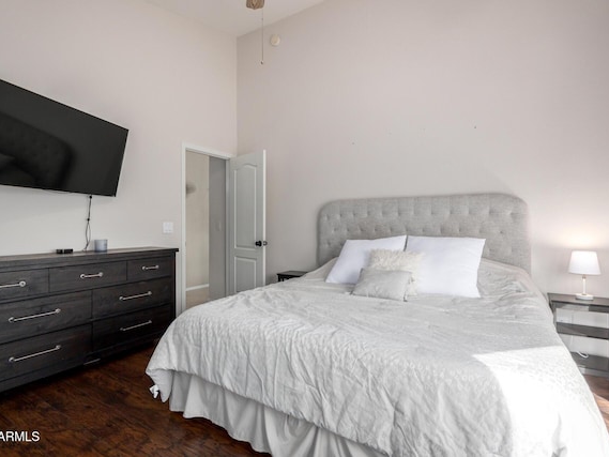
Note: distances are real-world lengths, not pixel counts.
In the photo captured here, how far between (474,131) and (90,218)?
3.49 meters

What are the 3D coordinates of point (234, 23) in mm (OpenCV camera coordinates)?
(-834, -2463, 4098)

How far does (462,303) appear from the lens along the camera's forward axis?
2155 millimetres

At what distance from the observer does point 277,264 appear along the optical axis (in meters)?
4.23

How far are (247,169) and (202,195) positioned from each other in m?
2.35

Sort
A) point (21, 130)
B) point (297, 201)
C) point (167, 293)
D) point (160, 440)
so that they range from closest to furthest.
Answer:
point (160, 440), point (21, 130), point (167, 293), point (297, 201)

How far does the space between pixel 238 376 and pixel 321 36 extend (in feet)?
11.8

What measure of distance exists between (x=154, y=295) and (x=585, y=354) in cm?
362

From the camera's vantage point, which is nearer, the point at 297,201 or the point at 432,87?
the point at 432,87

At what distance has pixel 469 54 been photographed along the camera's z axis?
9.83 feet

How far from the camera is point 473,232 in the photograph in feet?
9.61

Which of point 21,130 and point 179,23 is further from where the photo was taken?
point 179,23

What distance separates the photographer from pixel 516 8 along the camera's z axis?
2806mm

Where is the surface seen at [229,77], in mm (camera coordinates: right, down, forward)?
(-973, -1961, 4443)

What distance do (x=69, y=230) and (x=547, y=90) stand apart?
4080 millimetres

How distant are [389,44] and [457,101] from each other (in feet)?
3.06

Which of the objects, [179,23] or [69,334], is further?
[179,23]

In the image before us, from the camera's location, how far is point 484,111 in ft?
9.66

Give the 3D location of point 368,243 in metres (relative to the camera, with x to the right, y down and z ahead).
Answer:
(0.58, 0.14, 3.07)

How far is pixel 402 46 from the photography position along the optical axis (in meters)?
3.32

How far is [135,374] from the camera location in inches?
104

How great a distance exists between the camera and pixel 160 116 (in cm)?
363

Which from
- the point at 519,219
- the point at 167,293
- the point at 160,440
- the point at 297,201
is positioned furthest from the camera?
the point at 297,201
